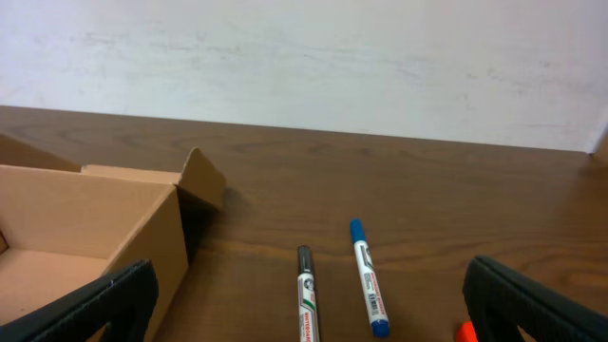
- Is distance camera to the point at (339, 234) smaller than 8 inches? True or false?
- false
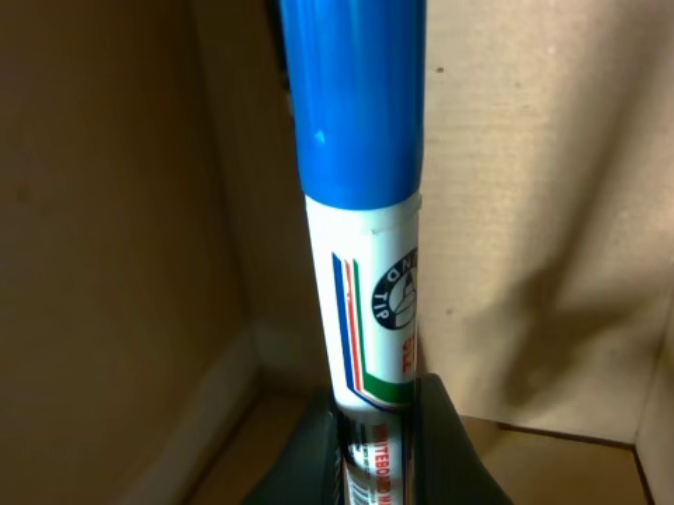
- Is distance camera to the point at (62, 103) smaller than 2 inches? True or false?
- false
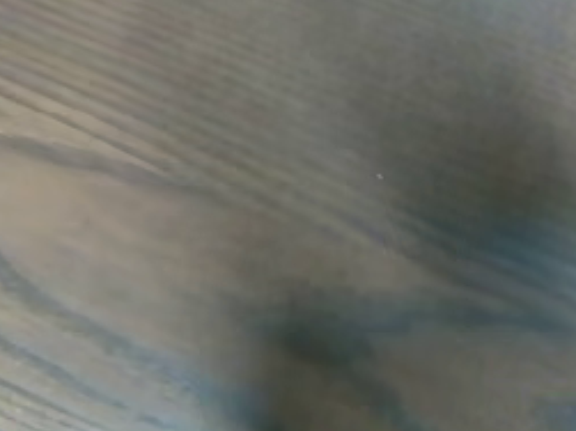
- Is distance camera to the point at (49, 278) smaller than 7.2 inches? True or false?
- false
